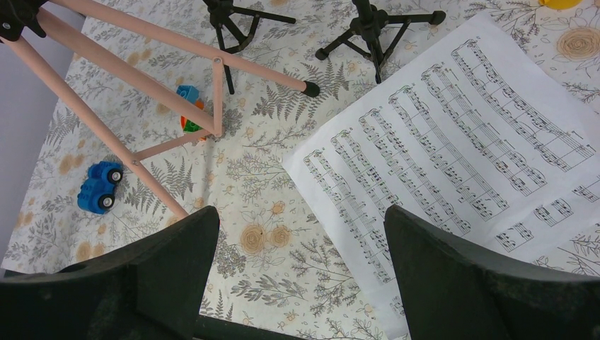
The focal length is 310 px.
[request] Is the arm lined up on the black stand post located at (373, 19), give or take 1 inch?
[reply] No.
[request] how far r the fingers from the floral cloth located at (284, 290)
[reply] 10.5 inches.
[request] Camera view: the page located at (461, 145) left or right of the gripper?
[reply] Right.
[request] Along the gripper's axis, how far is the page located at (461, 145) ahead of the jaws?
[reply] 6.4 inches.
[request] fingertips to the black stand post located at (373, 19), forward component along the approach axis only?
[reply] 10.1 inches.
